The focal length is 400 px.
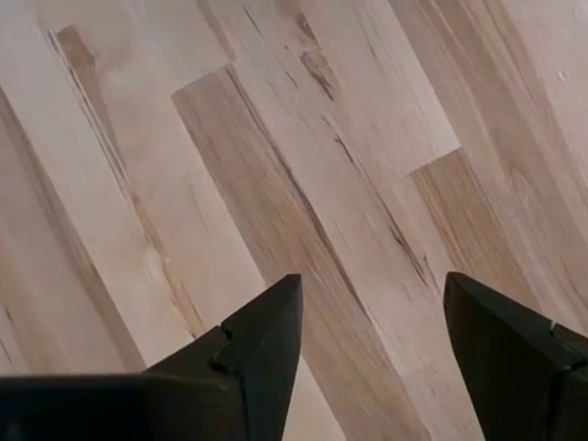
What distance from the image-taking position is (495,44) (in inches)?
7.97

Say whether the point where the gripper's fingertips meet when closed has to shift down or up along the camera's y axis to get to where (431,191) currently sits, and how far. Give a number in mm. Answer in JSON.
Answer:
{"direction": "up", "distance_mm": 35}

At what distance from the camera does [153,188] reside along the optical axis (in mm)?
243

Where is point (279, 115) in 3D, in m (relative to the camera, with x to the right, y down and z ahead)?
(-0.007, -0.059, 0.227)

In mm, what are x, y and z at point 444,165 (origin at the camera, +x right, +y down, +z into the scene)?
(82, -30, 211)

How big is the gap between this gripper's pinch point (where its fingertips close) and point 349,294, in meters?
0.120

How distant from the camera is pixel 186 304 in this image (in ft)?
0.798

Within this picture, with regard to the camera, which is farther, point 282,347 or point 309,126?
point 309,126

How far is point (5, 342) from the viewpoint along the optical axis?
267mm

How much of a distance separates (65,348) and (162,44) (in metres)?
0.192

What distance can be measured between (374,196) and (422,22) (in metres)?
0.098

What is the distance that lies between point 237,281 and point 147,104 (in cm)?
11.4

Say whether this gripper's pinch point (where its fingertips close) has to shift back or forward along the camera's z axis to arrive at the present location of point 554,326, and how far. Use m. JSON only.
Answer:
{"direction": "back", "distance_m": 0.039}

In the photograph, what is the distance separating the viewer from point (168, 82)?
0.238 metres

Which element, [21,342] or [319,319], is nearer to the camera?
[319,319]

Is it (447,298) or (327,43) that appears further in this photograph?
(327,43)

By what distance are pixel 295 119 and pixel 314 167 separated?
2.9 cm

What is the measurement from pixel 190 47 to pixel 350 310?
17.6cm

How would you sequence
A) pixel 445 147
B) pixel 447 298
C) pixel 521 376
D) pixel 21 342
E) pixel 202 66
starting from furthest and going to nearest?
1. pixel 21 342
2. pixel 202 66
3. pixel 445 147
4. pixel 447 298
5. pixel 521 376

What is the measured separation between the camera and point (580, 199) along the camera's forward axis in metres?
0.197

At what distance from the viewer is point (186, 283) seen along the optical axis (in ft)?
0.795

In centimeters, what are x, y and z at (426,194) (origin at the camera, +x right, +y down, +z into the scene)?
(7.3, -1.5, 21.3)

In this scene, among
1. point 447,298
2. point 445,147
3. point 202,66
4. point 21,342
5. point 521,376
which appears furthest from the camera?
point 21,342

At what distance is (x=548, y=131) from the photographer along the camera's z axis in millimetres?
199

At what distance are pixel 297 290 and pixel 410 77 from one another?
0.162 meters

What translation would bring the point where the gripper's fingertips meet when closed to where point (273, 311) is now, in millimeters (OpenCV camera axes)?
(-27, -1, -26)

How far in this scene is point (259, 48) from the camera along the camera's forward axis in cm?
22.7
